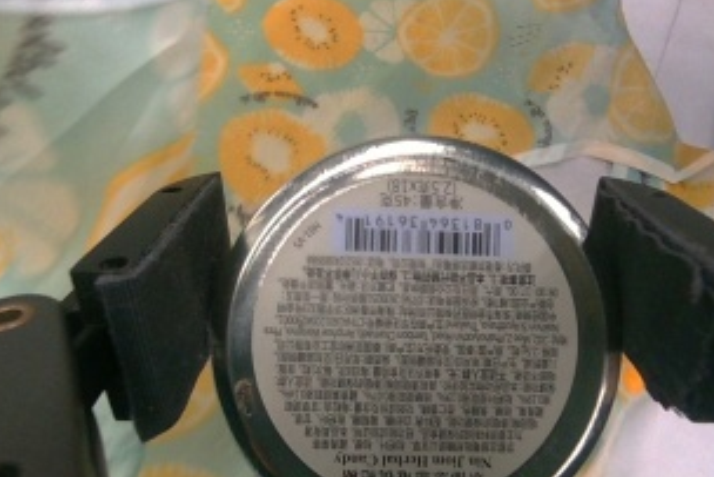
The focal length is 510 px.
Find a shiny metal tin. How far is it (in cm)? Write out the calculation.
Position in the image: (459, 160)
Edge pixels: (226, 337), (604, 337)
Apparent span = 604 - 226 = 378 px
Real span ~ 6.1 cm
Depth = focal length * real span / apparent span = 510 * 6.1 / 378 = 8.2 cm
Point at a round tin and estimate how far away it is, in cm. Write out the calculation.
Position in the image: (416, 365)
Edge pixels: (226, 337), (604, 337)
Apparent span = 604 - 226 = 378 px
Real span ~ 6.1 cm
Depth = focal length * real span / apparent span = 510 * 6.1 / 378 = 8.2 cm
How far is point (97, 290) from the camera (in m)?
0.07
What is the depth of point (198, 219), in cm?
8.8
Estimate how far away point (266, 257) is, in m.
0.08
